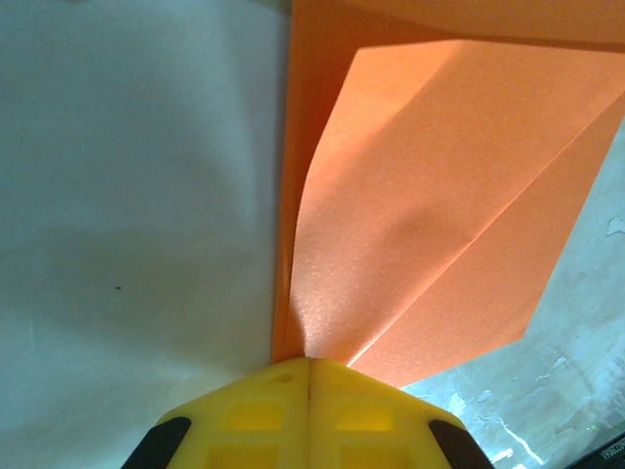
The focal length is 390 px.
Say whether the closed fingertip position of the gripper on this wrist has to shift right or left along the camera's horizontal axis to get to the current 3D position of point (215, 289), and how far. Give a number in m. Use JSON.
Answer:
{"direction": "left", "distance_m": 0.018}

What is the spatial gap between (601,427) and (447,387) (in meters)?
0.229

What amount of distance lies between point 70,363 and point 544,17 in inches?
4.27

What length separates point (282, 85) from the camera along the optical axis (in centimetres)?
5.8

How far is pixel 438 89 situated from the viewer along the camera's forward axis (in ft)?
0.231

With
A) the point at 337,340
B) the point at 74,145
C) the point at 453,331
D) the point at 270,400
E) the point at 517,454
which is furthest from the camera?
the point at 517,454

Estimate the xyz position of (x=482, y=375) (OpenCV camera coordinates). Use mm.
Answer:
(66, 51, 142)

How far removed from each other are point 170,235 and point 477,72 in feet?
0.209

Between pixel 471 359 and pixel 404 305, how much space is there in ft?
0.170

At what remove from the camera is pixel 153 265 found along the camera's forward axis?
0.207 feet

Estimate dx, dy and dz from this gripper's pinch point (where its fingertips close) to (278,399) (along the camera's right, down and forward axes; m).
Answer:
(-0.006, -0.005, -0.023)

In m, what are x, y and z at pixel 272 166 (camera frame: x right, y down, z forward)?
(-0.006, -0.012, 0.064)

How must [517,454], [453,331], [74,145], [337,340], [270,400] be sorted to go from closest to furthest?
[74,145]
[270,400]
[337,340]
[453,331]
[517,454]

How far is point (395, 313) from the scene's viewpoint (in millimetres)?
98

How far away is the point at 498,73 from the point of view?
7.5 centimetres

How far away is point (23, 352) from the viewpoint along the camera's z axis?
0.198 feet

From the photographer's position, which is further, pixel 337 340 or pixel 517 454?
pixel 517 454

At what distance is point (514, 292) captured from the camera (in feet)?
0.399

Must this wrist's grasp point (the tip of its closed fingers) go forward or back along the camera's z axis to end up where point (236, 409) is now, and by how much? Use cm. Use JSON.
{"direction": "back", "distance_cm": 2.4}

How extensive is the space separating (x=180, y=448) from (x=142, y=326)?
0.022m

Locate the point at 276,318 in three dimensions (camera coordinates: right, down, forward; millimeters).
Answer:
(-6, 17, 80)

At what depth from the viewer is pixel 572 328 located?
0.159 metres

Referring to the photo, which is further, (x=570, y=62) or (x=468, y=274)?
(x=468, y=274)

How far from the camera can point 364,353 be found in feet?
0.329

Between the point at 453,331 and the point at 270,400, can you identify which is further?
the point at 453,331

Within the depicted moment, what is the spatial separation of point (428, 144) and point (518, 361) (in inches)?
4.56

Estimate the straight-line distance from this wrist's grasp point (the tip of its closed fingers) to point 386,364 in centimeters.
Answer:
2.6
